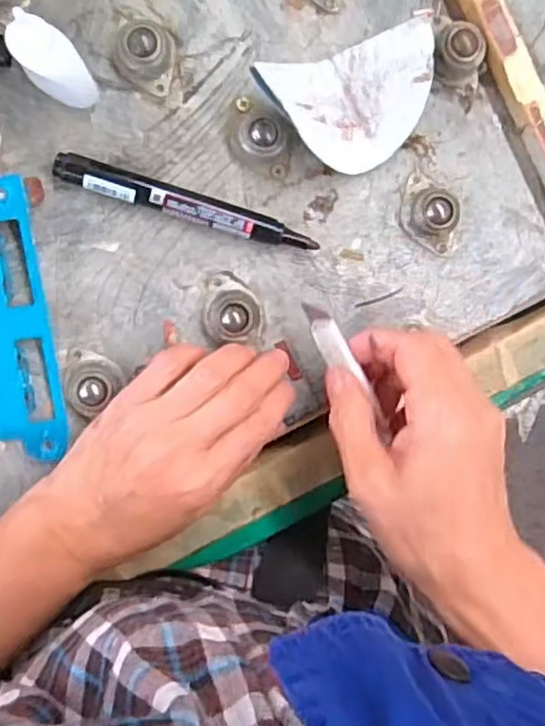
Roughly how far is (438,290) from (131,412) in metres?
0.18

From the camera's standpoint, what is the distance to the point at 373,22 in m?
0.34

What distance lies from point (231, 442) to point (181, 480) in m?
0.03

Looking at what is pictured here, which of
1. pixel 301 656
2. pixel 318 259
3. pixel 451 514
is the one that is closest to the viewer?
pixel 301 656

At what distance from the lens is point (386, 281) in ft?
1.19

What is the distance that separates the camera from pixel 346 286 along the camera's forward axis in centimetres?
35.8

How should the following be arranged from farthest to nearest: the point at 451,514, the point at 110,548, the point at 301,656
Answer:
the point at 110,548 → the point at 451,514 → the point at 301,656

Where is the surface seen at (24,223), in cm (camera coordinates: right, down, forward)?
(-12.1, -6.8, 31.8)

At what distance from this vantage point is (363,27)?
13.49 inches

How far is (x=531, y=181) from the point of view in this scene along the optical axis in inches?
14.45

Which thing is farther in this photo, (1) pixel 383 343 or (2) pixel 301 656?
(1) pixel 383 343

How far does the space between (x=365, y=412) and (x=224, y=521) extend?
119mm

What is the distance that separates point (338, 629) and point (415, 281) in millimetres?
200

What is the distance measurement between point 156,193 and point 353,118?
0.11 m

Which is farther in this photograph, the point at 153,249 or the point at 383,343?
the point at 153,249

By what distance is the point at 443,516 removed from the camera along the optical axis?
281mm

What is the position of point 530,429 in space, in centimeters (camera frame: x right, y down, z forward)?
(50.0, 12.5, 132.9)

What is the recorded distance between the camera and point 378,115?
0.34 m

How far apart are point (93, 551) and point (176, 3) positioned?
276 mm

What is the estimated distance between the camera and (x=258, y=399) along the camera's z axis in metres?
0.32

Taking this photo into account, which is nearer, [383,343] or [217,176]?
[383,343]

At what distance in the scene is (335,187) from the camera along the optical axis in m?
0.35

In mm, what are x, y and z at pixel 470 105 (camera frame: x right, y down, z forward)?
(108, -140, 356)
